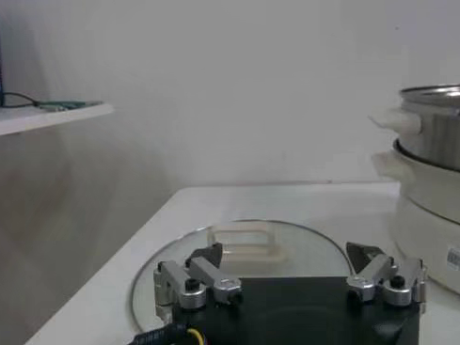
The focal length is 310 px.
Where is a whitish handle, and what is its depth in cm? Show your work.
Pixel: (399, 120)
Opposite edges: (378, 114), (420, 128)
Size in pixels = √((420 - 378)² + (128 - 114)²) = 44 px
Physical size ≈ 5.1 cm
Distance from the camera = focal length × physical size / size in pixels = 310 × 5.1 / 44 = 35.9 cm
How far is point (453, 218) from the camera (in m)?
0.33
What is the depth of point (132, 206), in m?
0.79
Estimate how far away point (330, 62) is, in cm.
64.5
